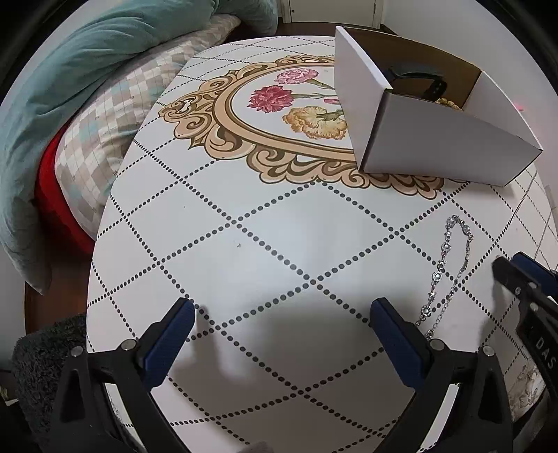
Query: Distance of the spot at (233, 161) from the lens (inches)? Number only.
Result: 6.1
Query: Tell me how far into the scene the spot at (181, 186) sits, measured from the camera. [inches] Number only.
Result: 6.1
Query: How far is the spot at (134, 319) to the spot at (181, 186) (inches)? Number only.
Result: 4.3
Query: What distance separates the spot at (131, 345) from the camera (inches)? Number only.
Result: 2.5
Query: What depth does the camera see the spot at (314, 386) at (inches)? Number only.
Result: 4.0
Query: Any idea how far the spot at (307, 189) is from the spot at (343, 344) (inches)? Number only.
Result: 4.0
Query: What's the z-distance of the spot at (134, 319) from the camera (inches)? Number only.
Result: 4.9
